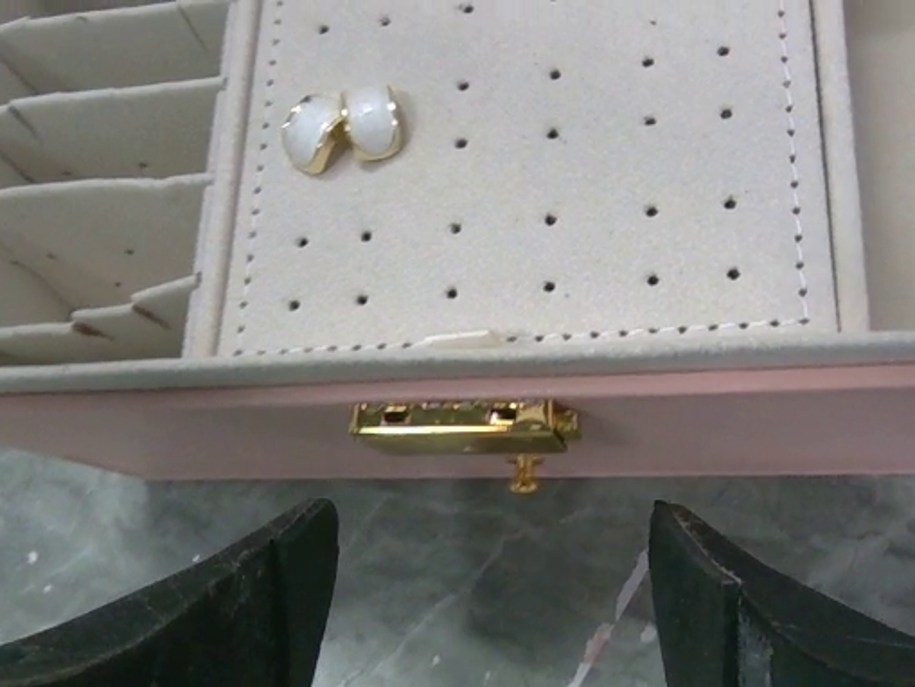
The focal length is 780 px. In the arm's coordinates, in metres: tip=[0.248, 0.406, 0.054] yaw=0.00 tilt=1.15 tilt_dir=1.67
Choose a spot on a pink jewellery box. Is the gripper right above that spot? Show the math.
Pink jewellery box: at (763, 234)
Where the gripper would land: (537, 551)
Error right in the image ≈ 0.051 m
Error up in the image ≈ 0.039 m
Image right, in the arm's axes = (cos(yaw), sin(yaw)) = (cos(0.00), sin(0.00)) = (1.000, 0.000)
Image up, in the arm's axes = (-sin(yaw), cos(yaw)) = (0.000, 1.000)
Move = error right × image right + error up × image up = 0.051 × (1.000, 0.000) + 0.039 × (0.000, 1.000) = (0.051, 0.039) m
New position = tip + move = (0.248, 0.406) + (0.051, 0.039) = (0.299, 0.445) m
Length of the move = √(0.051² + 0.039²) = 0.064 m
Lined up (within 0.02 m)? 0.064 ≥ 0.02, so no
